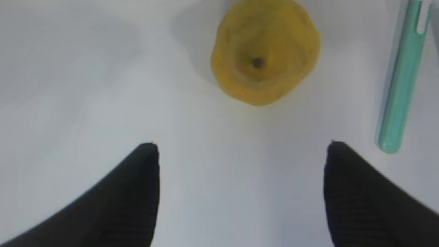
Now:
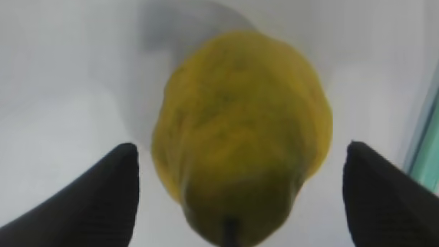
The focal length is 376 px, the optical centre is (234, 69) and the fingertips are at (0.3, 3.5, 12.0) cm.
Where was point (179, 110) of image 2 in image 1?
[226, 28]
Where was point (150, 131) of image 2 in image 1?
[208, 57]
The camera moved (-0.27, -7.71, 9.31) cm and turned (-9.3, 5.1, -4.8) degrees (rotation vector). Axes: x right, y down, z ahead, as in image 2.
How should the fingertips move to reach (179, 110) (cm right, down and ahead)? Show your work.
Match in image 1: (226, 28)
Lens distortion: small
Corrected for the turn = (226, 28) rotated by (9.3, -5.1, 4.8) degrees = (198, -38)
Parallax in y = -38 - 110 = -148 px
Pixels from centre = -38 - 69 = -107 px
Depth = (focal length * move down - pixels from centre * move ahead) / parallax = (376 * (-7.71) - (-107) * 9.31) / (-148) = (-2898.96 - (-996.17)) / (-148) = -1902.79 / (-148) = 12.9 cm
Right of the camera = (x - centre x) * depth / focal length = (179 - 234) * 12.9 / 376 = -1.9 cm
Down from the camera = (y - centre y) * depth / focal length = (110 - 69) * 12.9 / 376 = 1.4 cm
Offset = (right, down, depth) - fingertips = (-1.9, 1.4, 12.9) - (0.3, 3.5, 12.0) = (-2.2, -2.1, 0.9) cm
Between the fingers? no
